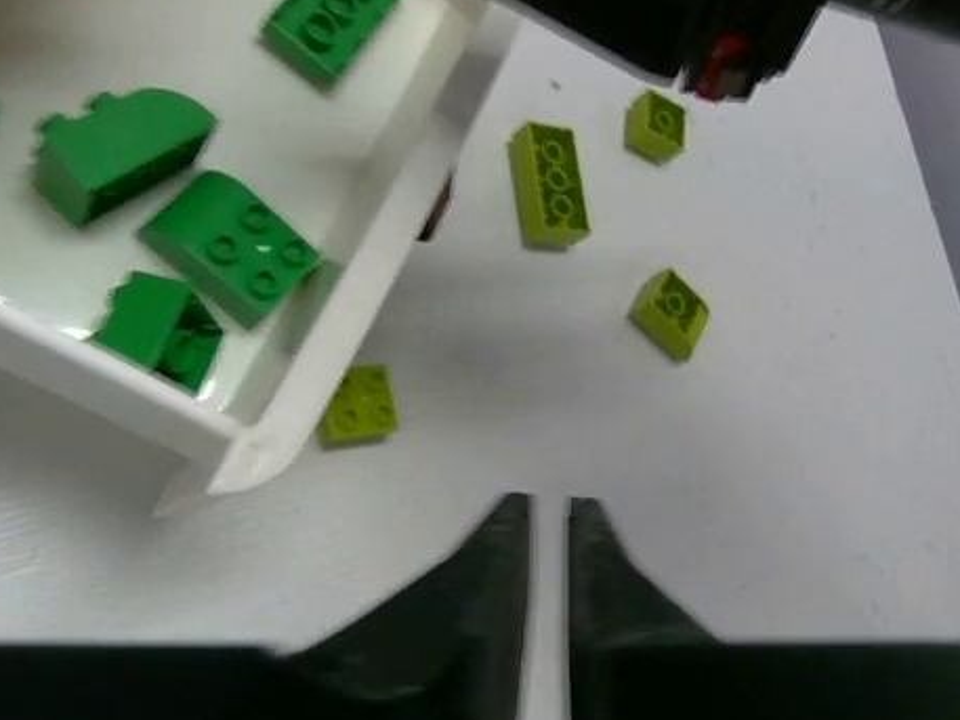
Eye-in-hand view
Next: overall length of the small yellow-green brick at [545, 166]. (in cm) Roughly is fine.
7
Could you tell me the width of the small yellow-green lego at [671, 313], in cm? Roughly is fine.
5
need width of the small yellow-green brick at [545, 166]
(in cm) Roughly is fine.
4
